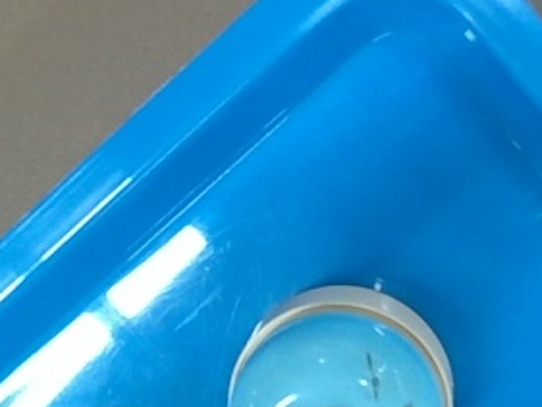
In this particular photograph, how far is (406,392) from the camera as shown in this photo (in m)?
0.192

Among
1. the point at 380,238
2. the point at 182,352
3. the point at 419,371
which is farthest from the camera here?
the point at 182,352

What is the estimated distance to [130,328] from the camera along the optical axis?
0.239 m

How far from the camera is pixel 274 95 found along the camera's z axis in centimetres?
20.0

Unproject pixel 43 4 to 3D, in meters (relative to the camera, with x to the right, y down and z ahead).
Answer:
(-0.065, -0.058, 0.229)

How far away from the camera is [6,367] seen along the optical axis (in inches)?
9.71

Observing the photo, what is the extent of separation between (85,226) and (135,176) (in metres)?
0.019

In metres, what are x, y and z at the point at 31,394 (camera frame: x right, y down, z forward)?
(-0.072, 0.058, 0.250)

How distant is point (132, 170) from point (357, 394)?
0.079 meters

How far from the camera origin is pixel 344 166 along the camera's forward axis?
0.707ft

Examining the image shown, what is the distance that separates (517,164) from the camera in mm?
204

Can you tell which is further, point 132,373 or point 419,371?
point 132,373

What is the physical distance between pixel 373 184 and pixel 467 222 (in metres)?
0.030

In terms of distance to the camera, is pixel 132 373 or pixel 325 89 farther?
pixel 132 373

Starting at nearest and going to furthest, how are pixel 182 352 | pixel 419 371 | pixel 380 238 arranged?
pixel 419 371 → pixel 380 238 → pixel 182 352

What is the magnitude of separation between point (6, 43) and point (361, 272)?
0.125m

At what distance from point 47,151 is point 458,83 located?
12.4cm

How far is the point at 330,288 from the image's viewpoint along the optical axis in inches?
8.66

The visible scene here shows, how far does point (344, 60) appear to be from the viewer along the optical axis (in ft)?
0.674

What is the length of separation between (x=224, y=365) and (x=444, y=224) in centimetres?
8.0

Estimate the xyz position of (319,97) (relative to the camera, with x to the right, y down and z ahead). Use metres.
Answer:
(0.014, -0.030, 0.212)

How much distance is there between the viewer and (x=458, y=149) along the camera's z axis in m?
0.207
